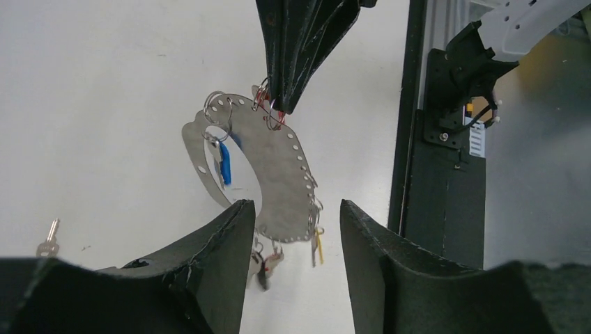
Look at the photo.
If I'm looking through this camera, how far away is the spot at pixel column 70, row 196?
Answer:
16.5 in
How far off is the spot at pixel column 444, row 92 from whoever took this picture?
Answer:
19.8 in
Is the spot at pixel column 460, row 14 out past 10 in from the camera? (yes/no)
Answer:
Yes
